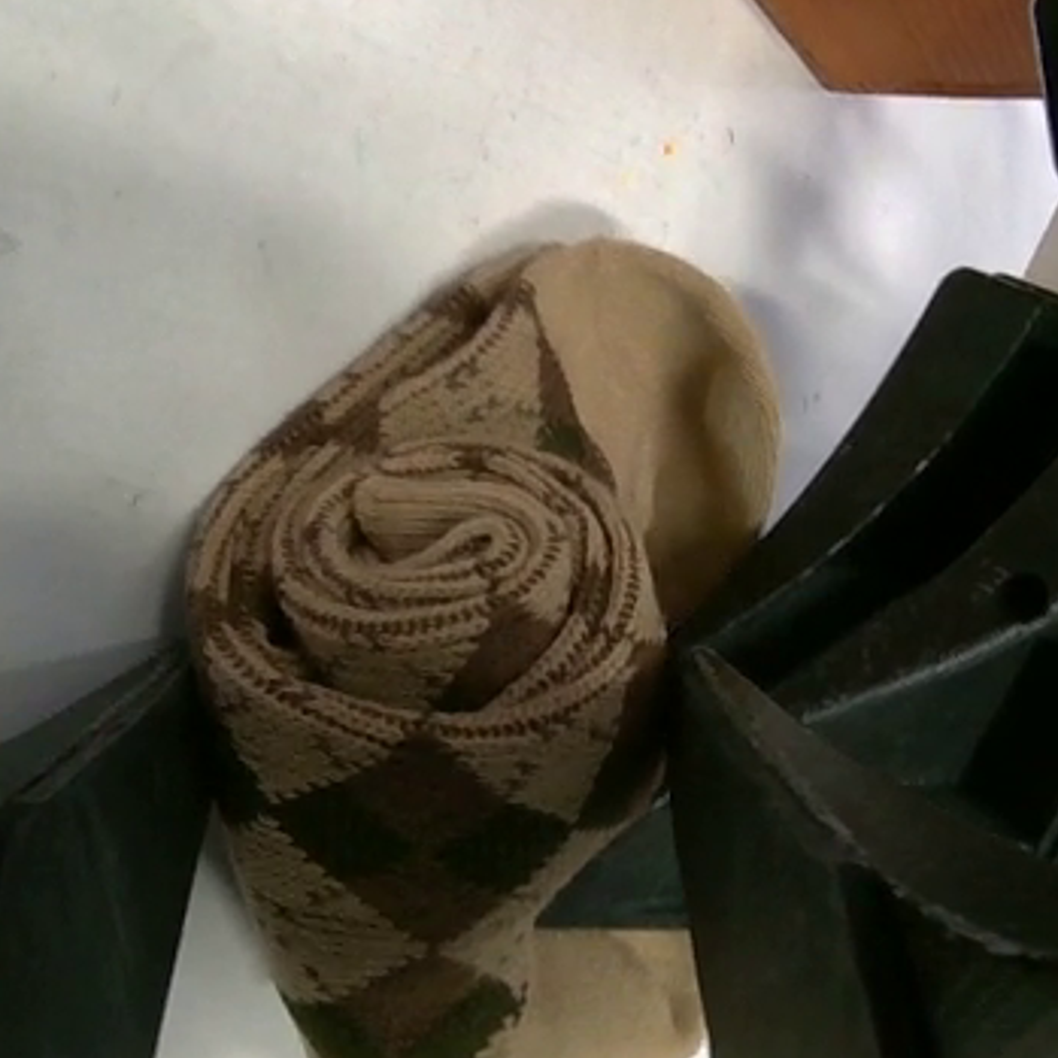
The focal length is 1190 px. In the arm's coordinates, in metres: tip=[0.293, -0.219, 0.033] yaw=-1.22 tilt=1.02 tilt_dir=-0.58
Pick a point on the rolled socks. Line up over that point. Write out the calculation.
Rolled socks: at (428, 671)
Going straight down, the gripper lands at: (290, 613)
Gap right in the picture ≈ -0.010 m, ignoring height (the point only appears right of the landing spot because of the viewpoint)
Gap up in the picture ≈ 0.006 m, ignoring height (the point only appears below the landing spot because of the viewpoint)
Picture right, in the arm's axes = (cos(yaw), sin(yaw)) = (cos(-1.22), sin(-1.22)) = (0.344, -0.939)
Picture up, in the arm's axes = (-sin(yaw), cos(yaw)) = (0.939, 0.344)
Move = gap right * picture right + gap up * picture up = -0.010 * (0.344, -0.939) + 0.006 * (0.939, 0.344) = (0.002, 0.011) m
Target = tip + move = (0.293, -0.219) + (0.002, 0.011) = (0.295, -0.208) m
Distance to move = sqrt(0.002^2 + 0.011^2) = 0.011 m
Lined up to begin with (within 0.02 m)? 0.011 < 0.02, so yes
